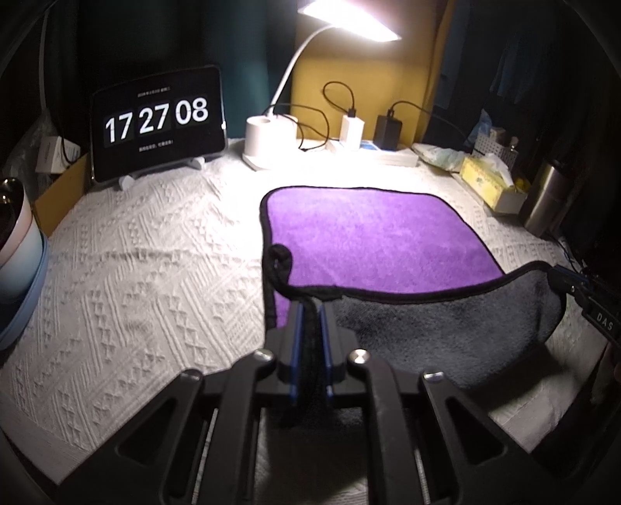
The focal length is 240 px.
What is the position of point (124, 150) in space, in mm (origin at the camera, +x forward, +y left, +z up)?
(287, 313, 172)

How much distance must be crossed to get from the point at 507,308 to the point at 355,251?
0.165 meters

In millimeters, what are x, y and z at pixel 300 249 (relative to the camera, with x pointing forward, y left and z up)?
(241, 9, 2)

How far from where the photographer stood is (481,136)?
1.467ft

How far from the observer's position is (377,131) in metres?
0.437

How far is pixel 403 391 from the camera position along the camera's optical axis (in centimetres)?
6.4

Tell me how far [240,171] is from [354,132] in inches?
8.45

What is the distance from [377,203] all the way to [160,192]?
1.038 feet

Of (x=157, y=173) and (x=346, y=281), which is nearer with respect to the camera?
(x=346, y=281)

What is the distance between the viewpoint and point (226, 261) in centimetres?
22.3

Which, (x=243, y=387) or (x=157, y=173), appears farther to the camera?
(x=157, y=173)

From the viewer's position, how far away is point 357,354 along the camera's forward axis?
7.9 centimetres

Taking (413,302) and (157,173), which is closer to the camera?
(413,302)

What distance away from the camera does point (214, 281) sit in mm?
204

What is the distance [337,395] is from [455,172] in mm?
551

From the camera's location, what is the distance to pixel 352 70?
1.172ft

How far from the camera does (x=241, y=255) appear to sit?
9.11 inches

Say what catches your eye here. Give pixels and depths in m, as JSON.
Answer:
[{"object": "tablet", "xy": [157, 124], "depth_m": 0.305}]
